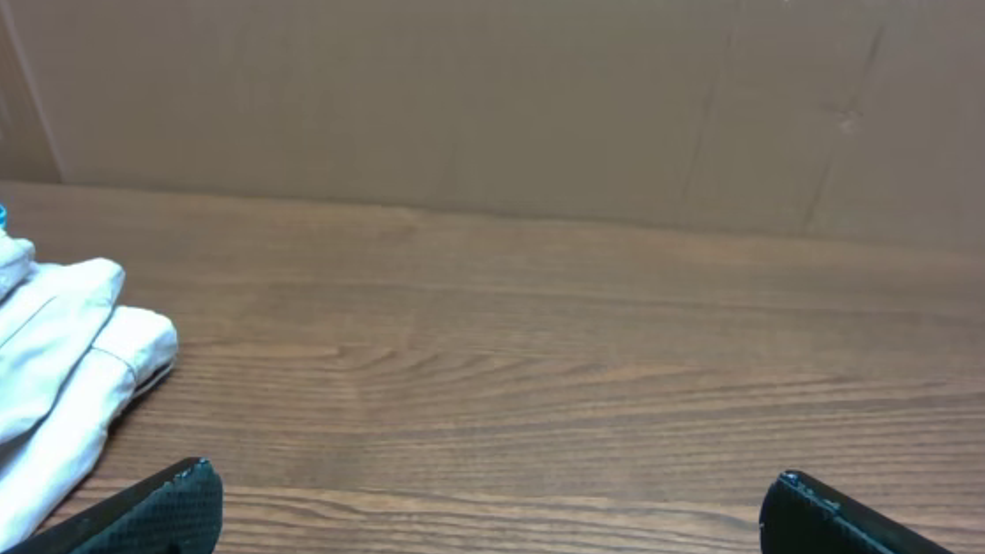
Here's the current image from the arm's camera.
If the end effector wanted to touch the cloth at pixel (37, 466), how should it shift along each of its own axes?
213 millimeters to the left, 119 millimeters down and 130 millimeters forward
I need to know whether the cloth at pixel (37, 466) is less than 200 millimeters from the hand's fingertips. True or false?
false
